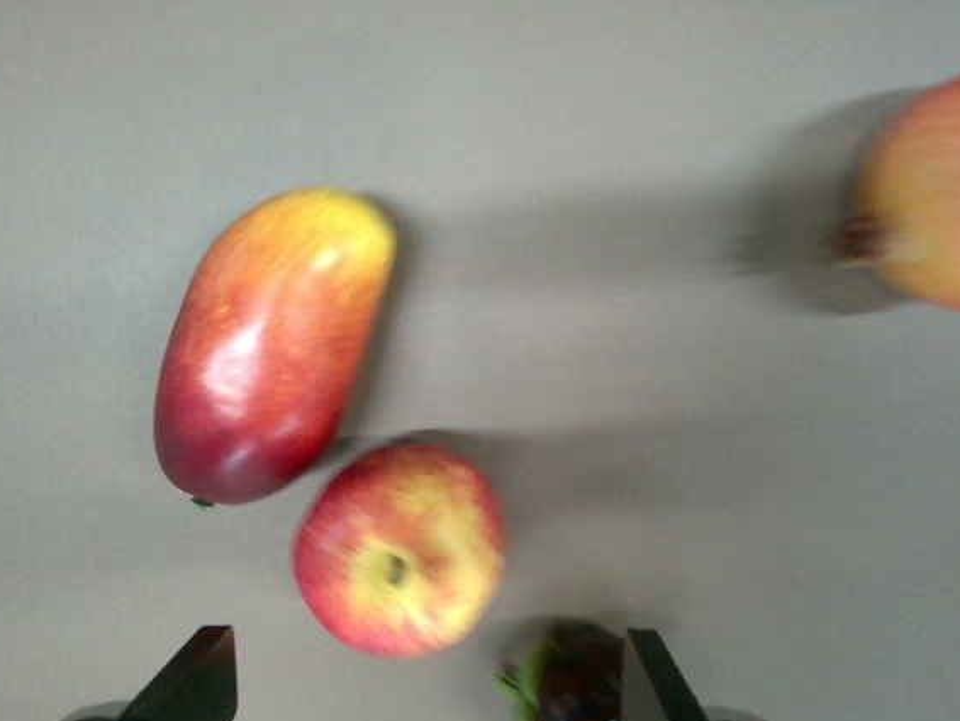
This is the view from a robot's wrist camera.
the red-and-yellow mango-like fruit at [279, 312] separation from fingertips: 4.5 inches
wrist cam up-down from the gripper axis to the apple at [399, 555]: 0.5 inches up
left/right shift for the apple at [399, 555]: 0.5 inches to the left
the apple at [399, 555] depth: 8.5 inches
